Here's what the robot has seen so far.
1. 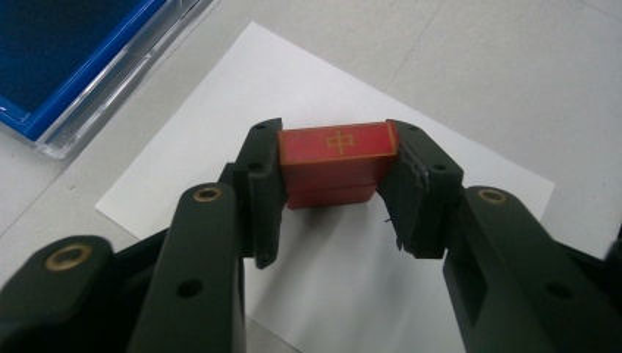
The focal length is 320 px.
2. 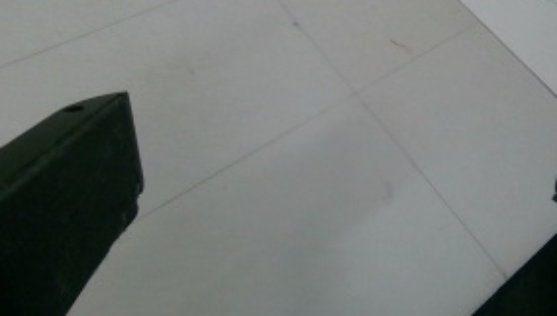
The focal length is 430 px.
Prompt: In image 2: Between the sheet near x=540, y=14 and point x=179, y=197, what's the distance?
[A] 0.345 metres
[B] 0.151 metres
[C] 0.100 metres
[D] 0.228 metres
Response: D

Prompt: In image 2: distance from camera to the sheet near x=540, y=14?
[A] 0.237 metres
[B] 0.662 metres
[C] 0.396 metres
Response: A

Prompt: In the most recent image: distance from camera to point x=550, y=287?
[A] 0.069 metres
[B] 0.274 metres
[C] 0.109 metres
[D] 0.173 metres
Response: D

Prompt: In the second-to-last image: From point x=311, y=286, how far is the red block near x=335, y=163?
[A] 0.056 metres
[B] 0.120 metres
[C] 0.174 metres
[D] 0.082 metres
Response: A

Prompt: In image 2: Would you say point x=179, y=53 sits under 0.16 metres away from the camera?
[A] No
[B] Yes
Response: A

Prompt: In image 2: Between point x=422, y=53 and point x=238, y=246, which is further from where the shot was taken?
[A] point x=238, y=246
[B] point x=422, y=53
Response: B

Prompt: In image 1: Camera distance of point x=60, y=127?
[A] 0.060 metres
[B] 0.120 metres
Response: B

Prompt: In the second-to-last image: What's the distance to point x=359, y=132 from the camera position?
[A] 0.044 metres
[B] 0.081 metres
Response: B

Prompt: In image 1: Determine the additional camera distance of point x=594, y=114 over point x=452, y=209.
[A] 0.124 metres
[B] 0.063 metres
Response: B

